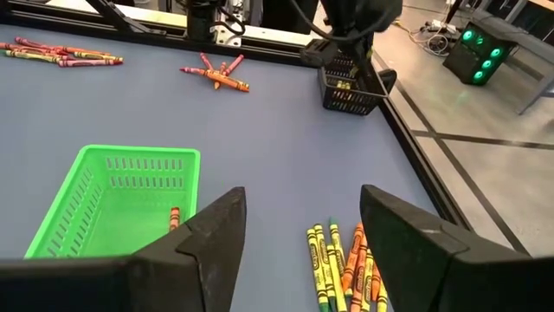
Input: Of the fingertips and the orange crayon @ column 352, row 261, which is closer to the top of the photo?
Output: the fingertips
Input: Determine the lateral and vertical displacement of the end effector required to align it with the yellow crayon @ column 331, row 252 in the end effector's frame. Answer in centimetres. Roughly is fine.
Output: right 5 cm, then down 14 cm
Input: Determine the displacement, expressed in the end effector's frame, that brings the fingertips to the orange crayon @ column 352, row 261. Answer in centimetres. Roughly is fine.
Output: right 7 cm, then down 15 cm, then forward 14 cm
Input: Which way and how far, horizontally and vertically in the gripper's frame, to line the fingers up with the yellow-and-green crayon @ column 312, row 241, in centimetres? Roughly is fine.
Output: right 3 cm, then down 14 cm
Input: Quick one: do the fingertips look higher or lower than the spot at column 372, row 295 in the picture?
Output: higher
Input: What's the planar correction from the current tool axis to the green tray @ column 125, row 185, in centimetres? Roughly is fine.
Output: left 17 cm, then down 8 cm
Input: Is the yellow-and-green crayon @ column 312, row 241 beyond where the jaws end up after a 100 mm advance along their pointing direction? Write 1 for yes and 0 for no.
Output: 1
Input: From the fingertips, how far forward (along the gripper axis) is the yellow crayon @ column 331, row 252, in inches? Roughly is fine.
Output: approx. 6 in
